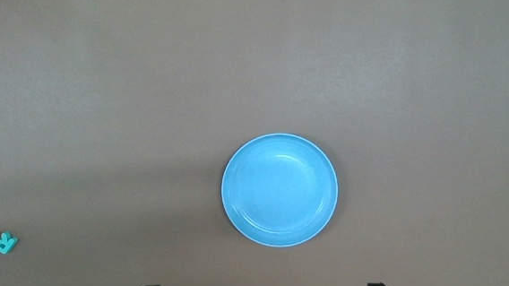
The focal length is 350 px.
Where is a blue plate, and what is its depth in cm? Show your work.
Location: (280, 187)
Edge pixels: (221, 190), (337, 190)
Size in pixels = 337 − 221 = 116 px
Physical size ≈ 19.7 cm
Distance = focal length × physical size / size in pixels = 350 × 19.7 / 116 = 59.4 cm
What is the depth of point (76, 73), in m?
0.586
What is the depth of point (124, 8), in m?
0.572
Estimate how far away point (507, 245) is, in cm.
62.7
